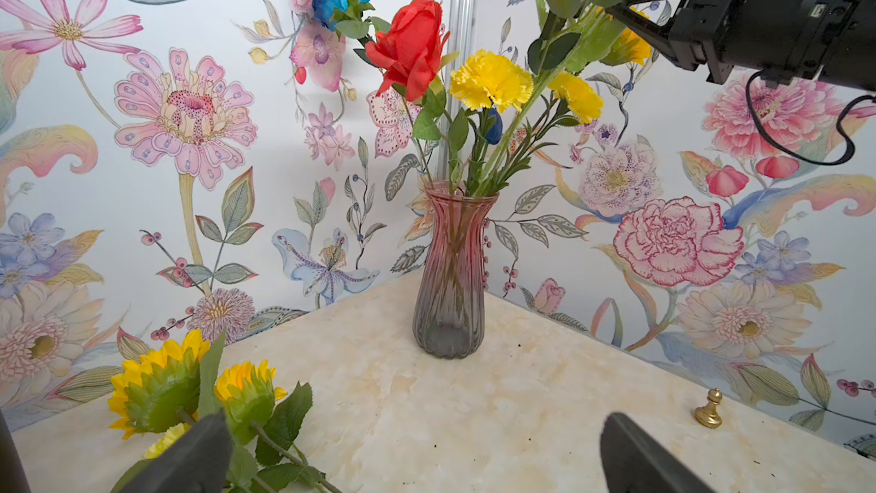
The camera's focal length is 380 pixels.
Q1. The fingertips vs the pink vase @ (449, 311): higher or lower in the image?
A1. Lower.

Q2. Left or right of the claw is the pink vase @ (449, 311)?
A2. Right.

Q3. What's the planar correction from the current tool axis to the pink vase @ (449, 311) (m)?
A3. 0.044 metres right, 0.238 metres down.

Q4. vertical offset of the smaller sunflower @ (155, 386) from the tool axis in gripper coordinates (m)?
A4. 0.164 metres down.

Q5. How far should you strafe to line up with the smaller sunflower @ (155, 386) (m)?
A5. 0.212 metres left.

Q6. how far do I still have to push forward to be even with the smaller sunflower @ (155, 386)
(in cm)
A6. Around 15.7 centimetres.

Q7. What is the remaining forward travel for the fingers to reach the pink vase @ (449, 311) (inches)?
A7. Around 13.2 inches.

